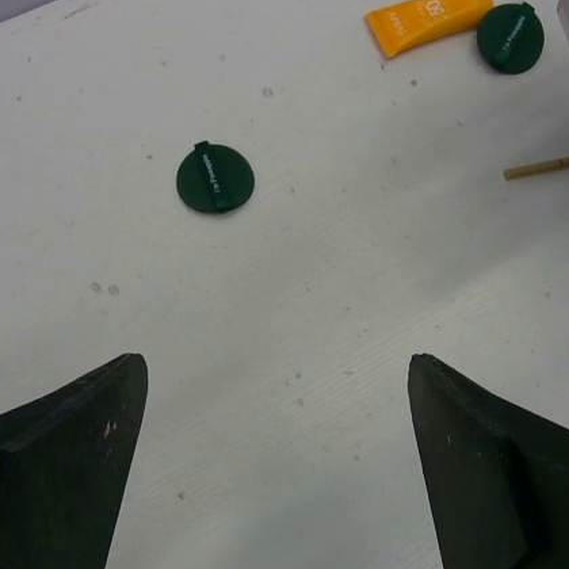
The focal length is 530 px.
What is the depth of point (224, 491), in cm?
29.7
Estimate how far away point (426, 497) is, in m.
0.298
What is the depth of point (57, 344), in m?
0.321
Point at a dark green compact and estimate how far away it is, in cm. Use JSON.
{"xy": [511, 37], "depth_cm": 38.5}
